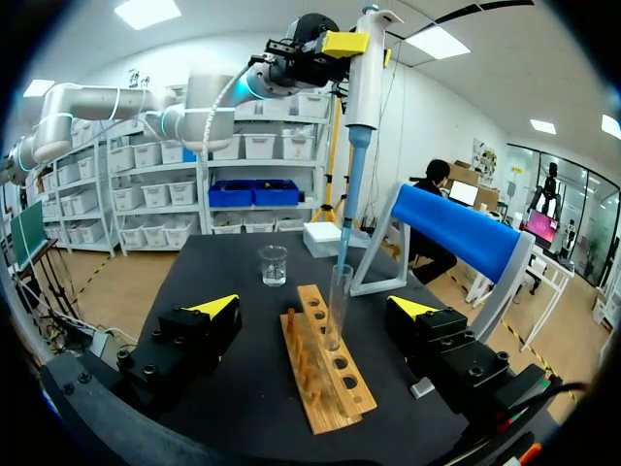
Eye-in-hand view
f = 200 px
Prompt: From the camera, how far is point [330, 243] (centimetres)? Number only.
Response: 61.3

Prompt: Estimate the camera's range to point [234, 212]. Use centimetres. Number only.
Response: 214.8

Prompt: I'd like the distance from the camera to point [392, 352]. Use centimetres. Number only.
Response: 30.2

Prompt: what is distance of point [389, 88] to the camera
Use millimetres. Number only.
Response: 2228

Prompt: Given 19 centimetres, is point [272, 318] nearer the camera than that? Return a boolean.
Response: false

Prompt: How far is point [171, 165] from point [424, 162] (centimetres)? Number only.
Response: 336.5

